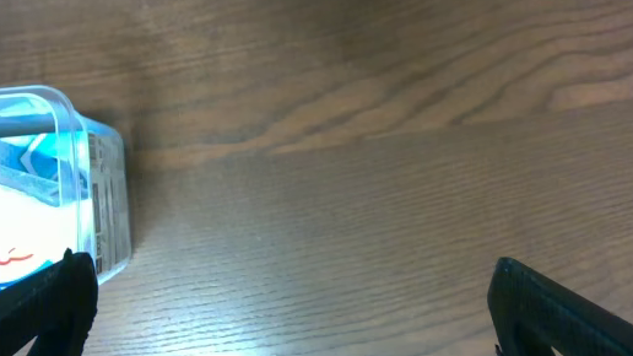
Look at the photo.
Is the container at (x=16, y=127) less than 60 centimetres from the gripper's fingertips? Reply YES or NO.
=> YES
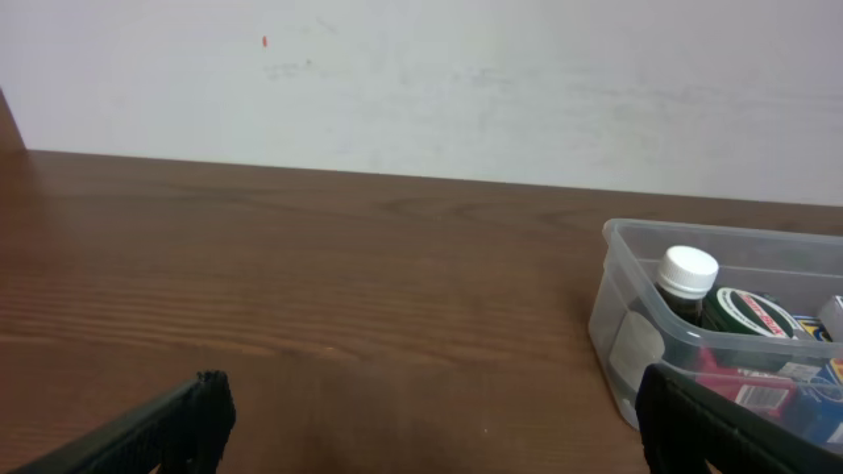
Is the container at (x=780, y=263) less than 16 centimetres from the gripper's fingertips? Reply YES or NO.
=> NO
